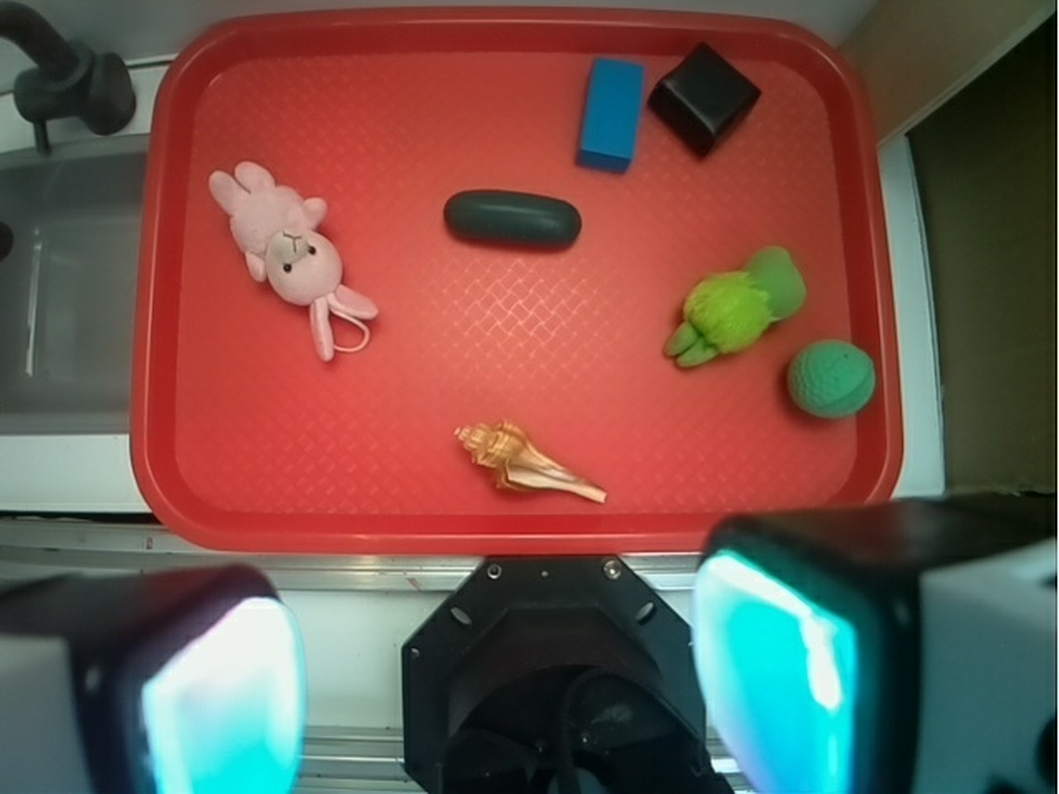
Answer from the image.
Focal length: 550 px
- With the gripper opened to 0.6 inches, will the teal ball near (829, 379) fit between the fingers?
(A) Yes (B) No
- B
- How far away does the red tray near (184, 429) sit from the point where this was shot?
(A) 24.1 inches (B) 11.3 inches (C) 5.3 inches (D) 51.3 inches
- B
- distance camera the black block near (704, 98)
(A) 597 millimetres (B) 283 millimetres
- B
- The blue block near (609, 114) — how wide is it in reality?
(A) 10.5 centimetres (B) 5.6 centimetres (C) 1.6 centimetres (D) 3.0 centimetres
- D
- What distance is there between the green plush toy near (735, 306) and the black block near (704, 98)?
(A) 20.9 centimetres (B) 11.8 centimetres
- B
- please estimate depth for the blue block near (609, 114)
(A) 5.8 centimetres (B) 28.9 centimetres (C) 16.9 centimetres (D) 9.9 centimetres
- B
